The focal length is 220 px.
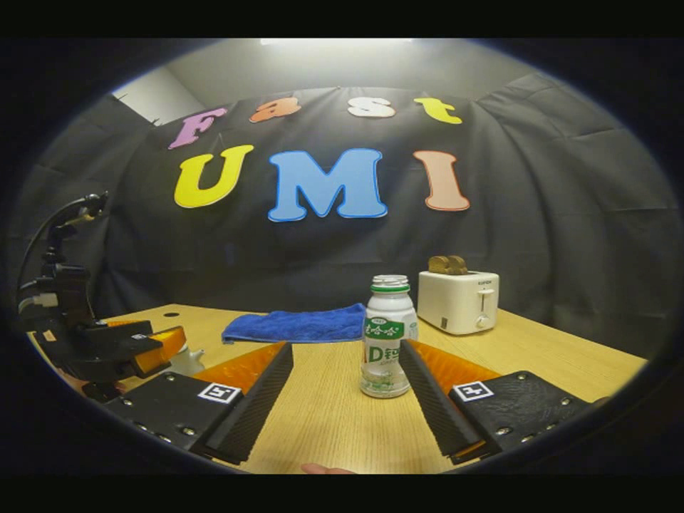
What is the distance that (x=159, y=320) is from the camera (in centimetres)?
44.6

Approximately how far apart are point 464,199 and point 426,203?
15.7 centimetres

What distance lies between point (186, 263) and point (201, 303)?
6.89 inches

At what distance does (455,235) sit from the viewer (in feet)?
2.023

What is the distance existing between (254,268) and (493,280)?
64.5 centimetres

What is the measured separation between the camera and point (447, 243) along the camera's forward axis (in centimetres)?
61.6

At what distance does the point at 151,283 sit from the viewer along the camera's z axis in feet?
1.811

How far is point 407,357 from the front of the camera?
0.397ft

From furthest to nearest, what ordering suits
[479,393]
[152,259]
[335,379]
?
[152,259]
[335,379]
[479,393]

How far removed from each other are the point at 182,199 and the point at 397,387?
881 mm

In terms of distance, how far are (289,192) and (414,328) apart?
0.552 m

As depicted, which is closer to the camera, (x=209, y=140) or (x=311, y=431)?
(x=311, y=431)

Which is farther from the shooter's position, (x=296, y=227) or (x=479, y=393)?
(x=296, y=227)

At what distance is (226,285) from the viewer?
2.037 feet

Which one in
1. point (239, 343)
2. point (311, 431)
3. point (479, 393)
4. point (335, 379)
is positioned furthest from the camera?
point (239, 343)

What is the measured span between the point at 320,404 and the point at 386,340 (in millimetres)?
134

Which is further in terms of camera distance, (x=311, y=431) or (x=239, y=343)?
(x=239, y=343)

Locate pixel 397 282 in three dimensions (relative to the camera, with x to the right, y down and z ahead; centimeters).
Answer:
(5.6, 2.9, 21.0)

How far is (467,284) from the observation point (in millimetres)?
381

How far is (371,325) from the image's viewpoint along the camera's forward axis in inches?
8.36

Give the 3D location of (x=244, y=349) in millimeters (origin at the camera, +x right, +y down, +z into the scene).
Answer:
(-193, 207, 359)

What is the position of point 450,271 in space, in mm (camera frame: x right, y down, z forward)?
(258, 36, 462)

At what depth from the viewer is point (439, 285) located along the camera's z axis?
448 mm
